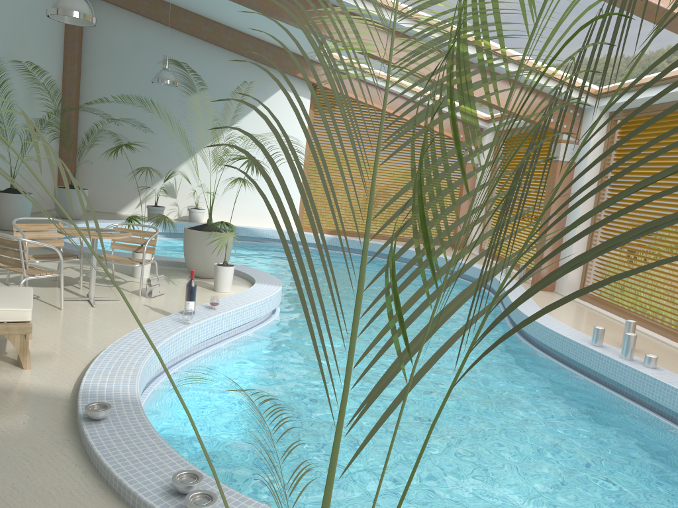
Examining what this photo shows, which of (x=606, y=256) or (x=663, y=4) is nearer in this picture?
(x=663, y=4)

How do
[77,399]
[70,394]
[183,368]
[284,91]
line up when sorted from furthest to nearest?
[183,368], [70,394], [77,399], [284,91]

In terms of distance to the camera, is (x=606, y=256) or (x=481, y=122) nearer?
(x=606, y=256)

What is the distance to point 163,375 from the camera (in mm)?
4922

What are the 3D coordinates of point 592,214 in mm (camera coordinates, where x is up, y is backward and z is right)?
(35, -521, 225)

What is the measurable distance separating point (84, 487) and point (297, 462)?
1375mm

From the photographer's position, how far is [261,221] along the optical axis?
48.1ft

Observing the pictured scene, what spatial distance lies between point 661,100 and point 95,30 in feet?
39.3

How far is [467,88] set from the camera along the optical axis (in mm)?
472

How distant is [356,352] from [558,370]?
2209 millimetres

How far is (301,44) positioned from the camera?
12647 millimetres

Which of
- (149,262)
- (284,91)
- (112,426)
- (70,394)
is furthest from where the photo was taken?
(149,262)

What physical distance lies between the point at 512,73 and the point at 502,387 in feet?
16.3

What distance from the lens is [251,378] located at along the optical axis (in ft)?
16.8

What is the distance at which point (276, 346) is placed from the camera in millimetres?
6074

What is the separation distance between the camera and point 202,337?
5.53 metres

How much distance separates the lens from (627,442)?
4632 millimetres

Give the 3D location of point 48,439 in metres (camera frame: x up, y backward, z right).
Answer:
(-1.00, -3.16, -1.57)

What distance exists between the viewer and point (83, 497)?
8.77ft

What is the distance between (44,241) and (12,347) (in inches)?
90.5

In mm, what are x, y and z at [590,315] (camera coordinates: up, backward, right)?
(-868, -8319, 3569)

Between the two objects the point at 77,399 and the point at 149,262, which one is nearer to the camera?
the point at 77,399

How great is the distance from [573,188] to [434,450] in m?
6.87
